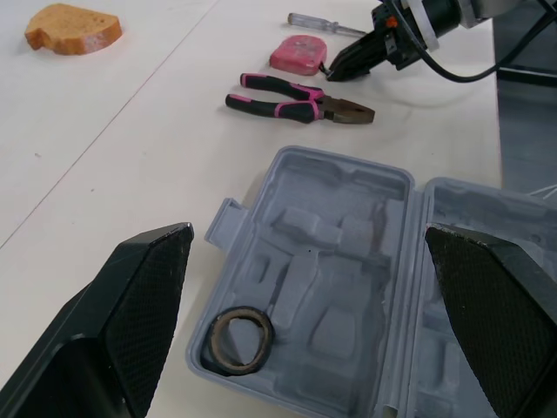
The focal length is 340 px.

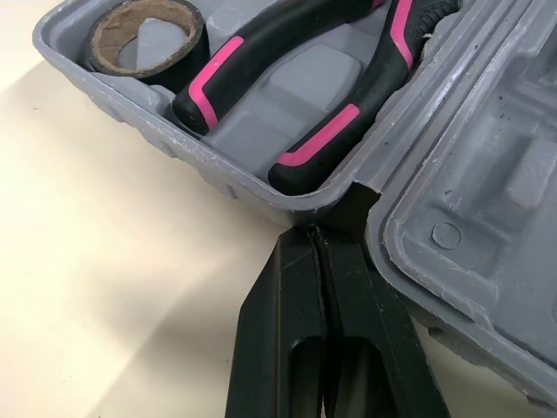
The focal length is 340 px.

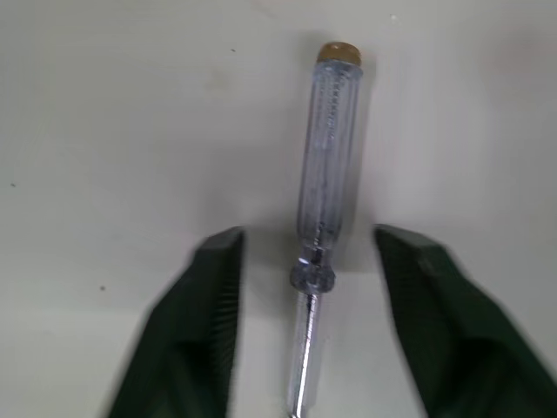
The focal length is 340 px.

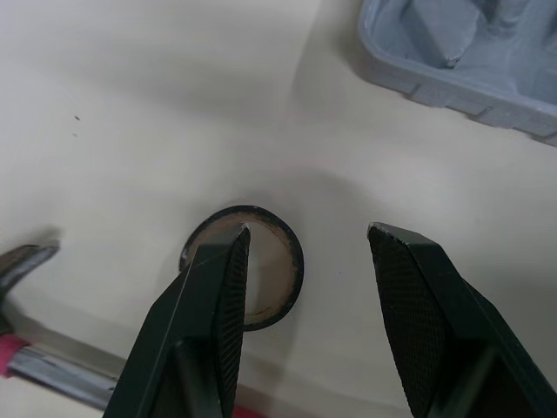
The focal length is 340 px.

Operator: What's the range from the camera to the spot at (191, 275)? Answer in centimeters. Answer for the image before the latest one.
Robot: 7.4
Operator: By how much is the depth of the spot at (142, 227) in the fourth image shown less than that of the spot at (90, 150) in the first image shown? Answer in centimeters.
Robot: 21.9
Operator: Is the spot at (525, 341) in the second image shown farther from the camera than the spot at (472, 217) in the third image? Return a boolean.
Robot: False
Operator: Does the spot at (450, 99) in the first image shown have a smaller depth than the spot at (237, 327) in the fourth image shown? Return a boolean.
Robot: False
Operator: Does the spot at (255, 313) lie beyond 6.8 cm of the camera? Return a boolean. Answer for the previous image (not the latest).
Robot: True
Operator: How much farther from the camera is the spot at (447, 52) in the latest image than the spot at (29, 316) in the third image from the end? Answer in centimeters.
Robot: 2.2
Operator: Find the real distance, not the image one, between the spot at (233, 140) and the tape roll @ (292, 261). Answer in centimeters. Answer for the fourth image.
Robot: 4.9
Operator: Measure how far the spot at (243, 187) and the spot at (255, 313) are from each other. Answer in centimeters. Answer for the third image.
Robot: 3.7
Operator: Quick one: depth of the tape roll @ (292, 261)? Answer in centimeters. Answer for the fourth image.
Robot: 11.4
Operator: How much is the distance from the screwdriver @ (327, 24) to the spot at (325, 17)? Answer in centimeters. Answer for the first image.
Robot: 3.2
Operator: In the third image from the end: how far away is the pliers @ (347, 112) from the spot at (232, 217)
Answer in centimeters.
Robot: 4.6
